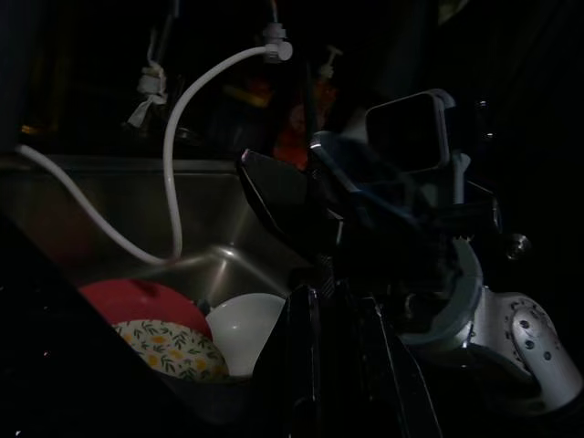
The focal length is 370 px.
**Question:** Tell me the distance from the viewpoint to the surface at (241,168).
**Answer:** 133 millimetres.

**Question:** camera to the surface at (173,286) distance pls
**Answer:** 627 millimetres.

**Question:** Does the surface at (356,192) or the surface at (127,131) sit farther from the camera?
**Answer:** The surface at (127,131).

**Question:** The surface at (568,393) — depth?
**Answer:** 233 millimetres.

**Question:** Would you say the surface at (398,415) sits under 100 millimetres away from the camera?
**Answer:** Yes.

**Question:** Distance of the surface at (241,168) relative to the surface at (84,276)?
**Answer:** 483 millimetres.

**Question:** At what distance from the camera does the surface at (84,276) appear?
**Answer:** 516 millimetres.

